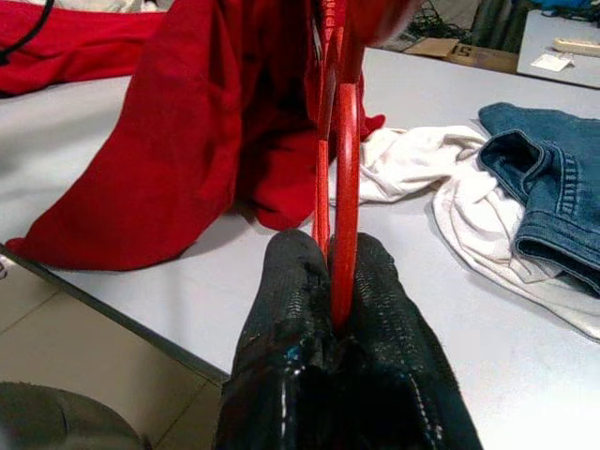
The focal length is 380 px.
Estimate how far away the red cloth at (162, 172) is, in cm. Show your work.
Actual span ≈ 15.3 cm
Endpoints: (162, 24), (162, 261)
Span in the image = 261 − 24 = 237 px
Depth = focal length × actual span / span in the image = 380 × 15.3 / 237 = 24.5 cm
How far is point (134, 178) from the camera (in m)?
0.258
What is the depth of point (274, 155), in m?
0.337
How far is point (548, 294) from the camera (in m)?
0.262
